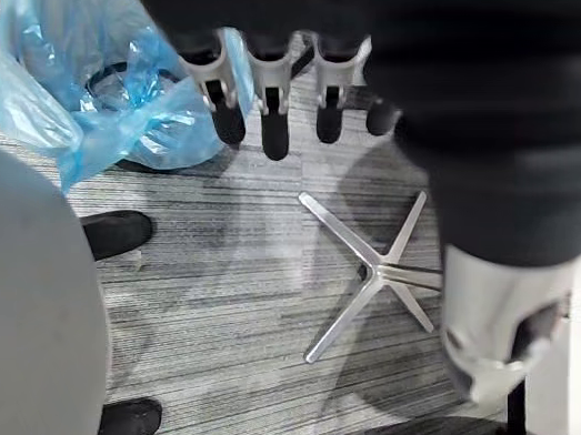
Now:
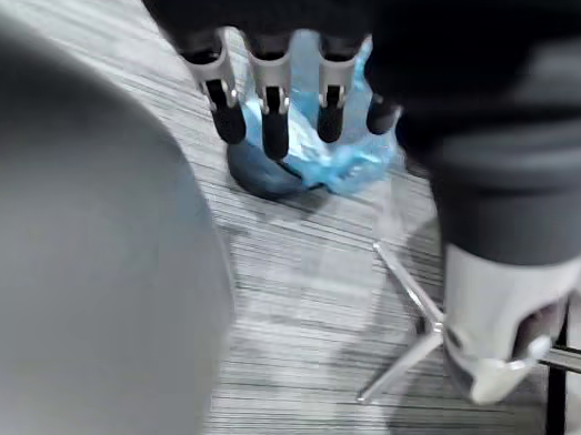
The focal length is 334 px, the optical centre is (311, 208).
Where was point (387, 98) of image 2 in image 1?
on the gripper
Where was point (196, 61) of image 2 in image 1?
on the gripper
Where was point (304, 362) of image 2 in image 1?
[238, 338]
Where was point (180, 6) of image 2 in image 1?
on the gripper
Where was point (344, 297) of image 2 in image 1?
[273, 262]
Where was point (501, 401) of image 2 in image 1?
hidden
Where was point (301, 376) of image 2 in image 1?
[237, 352]
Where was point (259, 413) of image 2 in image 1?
[195, 399]
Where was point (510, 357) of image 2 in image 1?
on the gripper
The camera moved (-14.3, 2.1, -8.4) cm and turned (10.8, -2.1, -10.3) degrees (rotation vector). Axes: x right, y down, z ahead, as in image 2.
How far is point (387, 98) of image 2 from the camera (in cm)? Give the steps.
Match in image 1: it moves with the camera, so can't triangulate
Estimated depth ≈ 6.0 cm
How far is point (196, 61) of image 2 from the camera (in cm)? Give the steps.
Match in image 1: it moves with the camera, so can't triangulate
Estimated depth ≈ 11.7 cm
